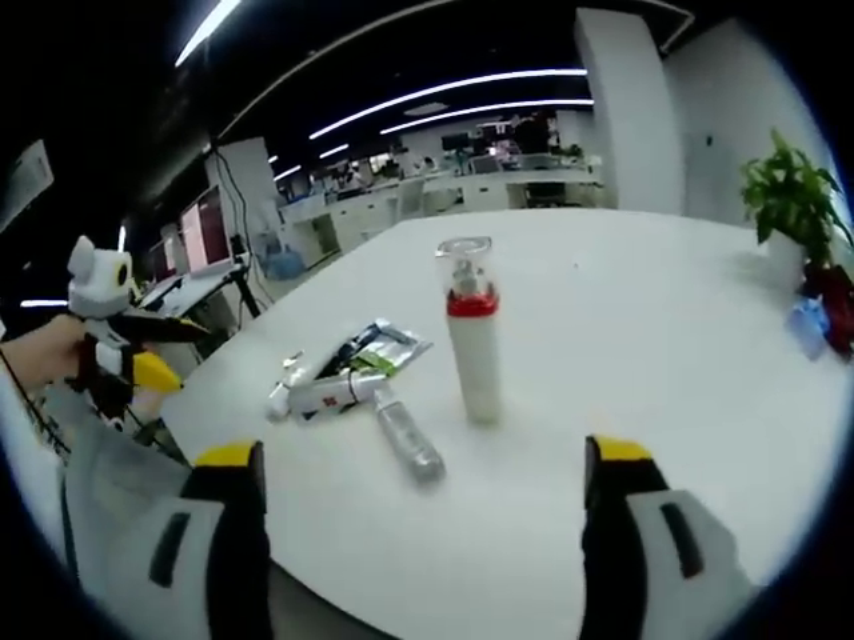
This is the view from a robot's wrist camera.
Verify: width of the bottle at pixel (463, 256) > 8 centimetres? No.
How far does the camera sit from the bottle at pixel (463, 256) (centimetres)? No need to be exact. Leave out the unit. 18
